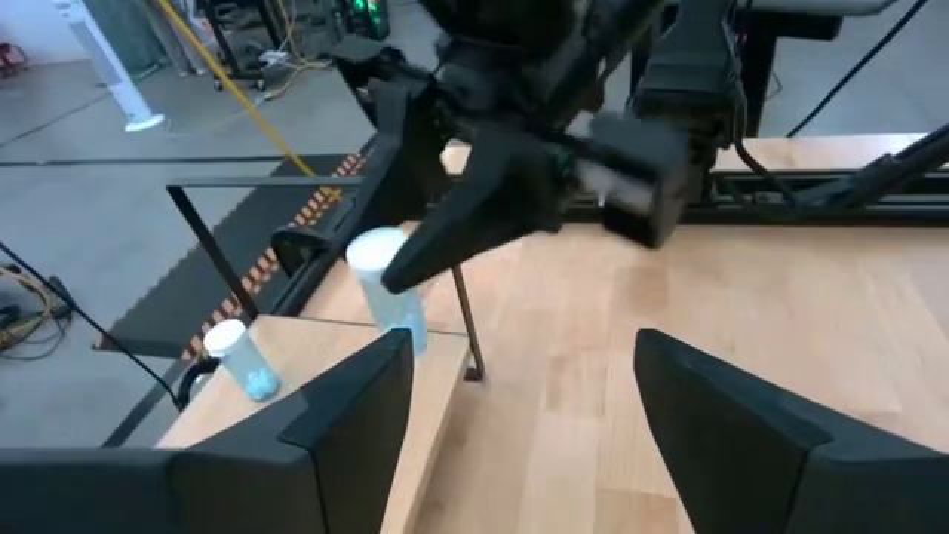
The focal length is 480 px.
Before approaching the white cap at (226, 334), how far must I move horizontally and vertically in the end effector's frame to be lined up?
It's 17.5 centimeters left and 8.9 centimeters down.

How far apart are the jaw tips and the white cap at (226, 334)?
It measures 26.6 centimeters.

